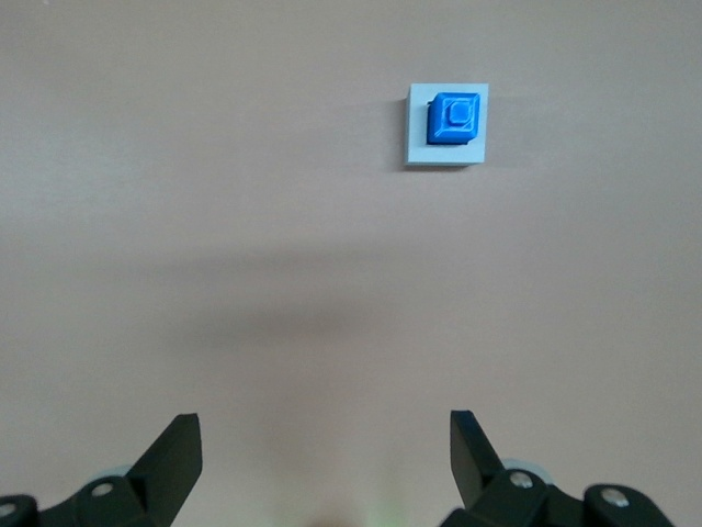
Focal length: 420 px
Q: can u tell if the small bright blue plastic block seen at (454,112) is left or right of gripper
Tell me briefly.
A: Should be right.
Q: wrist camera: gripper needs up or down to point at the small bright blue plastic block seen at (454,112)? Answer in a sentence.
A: Move up in the image.
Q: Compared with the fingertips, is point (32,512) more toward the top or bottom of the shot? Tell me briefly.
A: Point (32,512) is nearer the bottom of the shot than the fingertips.
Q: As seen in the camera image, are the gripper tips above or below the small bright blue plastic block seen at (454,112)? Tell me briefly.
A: In the camera image, the gripper tips are below the small bright blue plastic block seen at (454,112).
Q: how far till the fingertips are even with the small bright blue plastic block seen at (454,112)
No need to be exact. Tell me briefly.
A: Approx. 31 cm.
